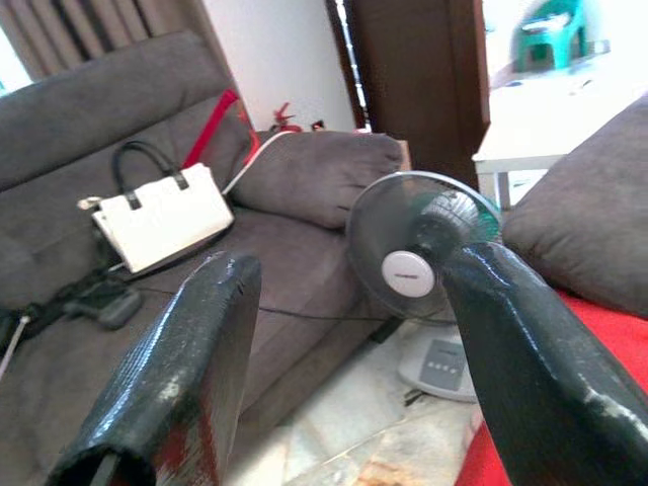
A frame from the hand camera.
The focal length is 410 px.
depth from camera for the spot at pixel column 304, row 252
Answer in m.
0.927 m
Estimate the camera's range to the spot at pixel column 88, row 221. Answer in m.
1.050 m
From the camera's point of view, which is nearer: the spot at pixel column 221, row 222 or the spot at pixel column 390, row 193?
The spot at pixel column 390, row 193
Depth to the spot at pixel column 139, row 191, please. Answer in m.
1.013 m
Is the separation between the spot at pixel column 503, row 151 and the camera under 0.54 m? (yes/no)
No
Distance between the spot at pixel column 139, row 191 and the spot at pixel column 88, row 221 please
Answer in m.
0.169 m
